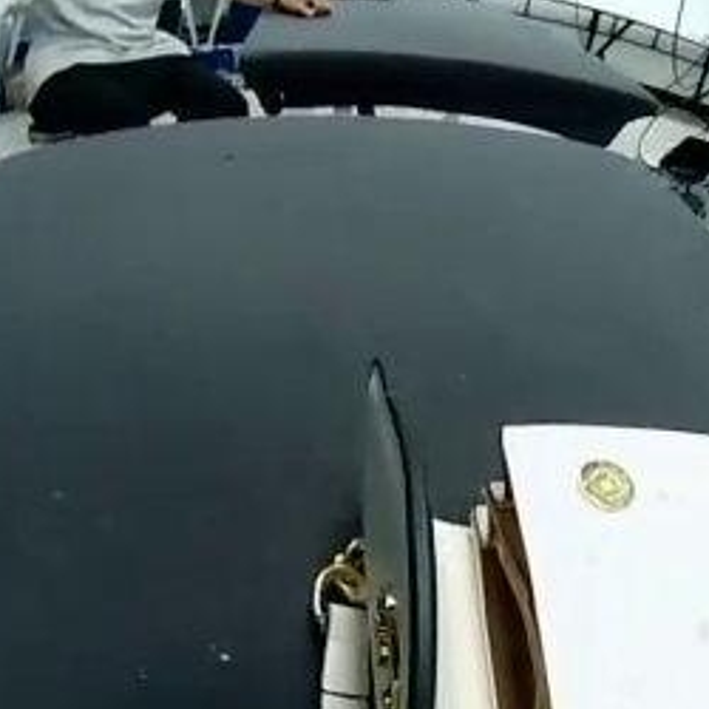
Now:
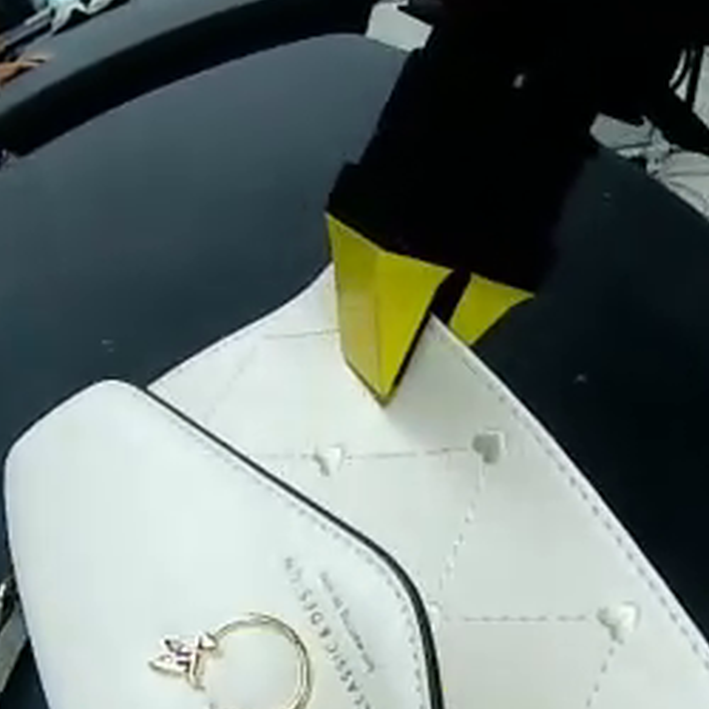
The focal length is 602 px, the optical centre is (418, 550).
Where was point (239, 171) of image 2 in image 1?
[569, 268]
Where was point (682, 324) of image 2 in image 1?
out of view
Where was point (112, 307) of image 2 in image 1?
[460, 340]
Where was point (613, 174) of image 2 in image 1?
out of view
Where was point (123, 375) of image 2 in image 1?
[481, 417]
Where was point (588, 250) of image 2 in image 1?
out of view
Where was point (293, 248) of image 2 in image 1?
[629, 378]
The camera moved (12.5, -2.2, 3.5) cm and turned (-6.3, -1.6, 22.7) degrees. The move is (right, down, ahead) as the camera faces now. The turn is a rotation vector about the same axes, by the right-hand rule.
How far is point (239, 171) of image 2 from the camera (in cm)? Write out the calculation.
Match in image 1: (569, 268)
Lens distortion: too large to triangulate
Estimated depth ~ 28.8 cm
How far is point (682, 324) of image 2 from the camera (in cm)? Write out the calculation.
Match in image 1: out of view, so can't triangulate
Estimated depth ~ 20.4 cm
